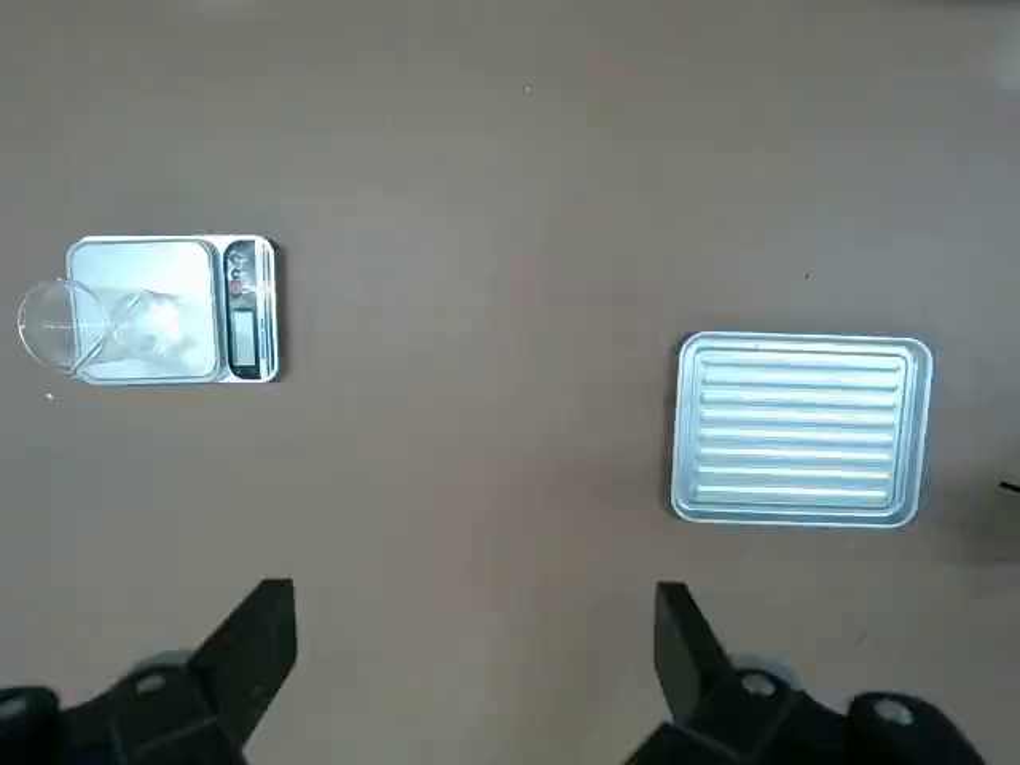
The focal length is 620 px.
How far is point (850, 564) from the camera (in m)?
0.658
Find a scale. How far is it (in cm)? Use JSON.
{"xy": [217, 278], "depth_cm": 62.0}
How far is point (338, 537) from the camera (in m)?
0.665
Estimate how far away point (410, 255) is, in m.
0.629
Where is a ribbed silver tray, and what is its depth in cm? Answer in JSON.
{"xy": [802, 429], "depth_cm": 64.0}
